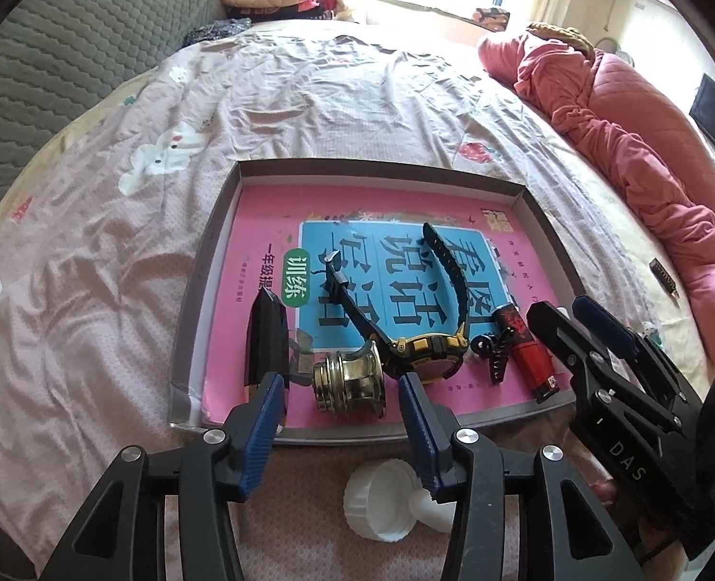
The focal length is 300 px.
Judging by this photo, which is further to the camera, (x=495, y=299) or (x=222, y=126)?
(x=222, y=126)

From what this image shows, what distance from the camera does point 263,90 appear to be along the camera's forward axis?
1.293 feet

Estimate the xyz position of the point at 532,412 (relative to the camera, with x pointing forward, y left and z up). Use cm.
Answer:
(14.7, -10.8, -7.3)

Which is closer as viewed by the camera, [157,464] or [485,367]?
[157,464]

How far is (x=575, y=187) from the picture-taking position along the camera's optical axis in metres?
0.391

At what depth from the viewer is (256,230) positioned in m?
0.228

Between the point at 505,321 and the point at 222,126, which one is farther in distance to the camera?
the point at 222,126

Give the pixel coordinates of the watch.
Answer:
[426, 353]

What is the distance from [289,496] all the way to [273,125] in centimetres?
40.6

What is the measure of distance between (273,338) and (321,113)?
345 millimetres

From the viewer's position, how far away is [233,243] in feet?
0.715

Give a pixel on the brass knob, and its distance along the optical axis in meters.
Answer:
(349, 382), 0.137 meters

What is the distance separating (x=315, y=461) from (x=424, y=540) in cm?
8.6

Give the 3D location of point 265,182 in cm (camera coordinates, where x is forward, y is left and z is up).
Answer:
(25.7, 8.5, 10.3)

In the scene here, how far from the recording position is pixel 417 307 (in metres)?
0.207

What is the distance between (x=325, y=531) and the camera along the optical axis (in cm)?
12.5

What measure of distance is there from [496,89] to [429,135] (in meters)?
0.439

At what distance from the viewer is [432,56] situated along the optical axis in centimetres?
66.7

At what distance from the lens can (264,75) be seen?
0.431 metres

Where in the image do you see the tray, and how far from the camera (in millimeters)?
[378,170], 263 millimeters
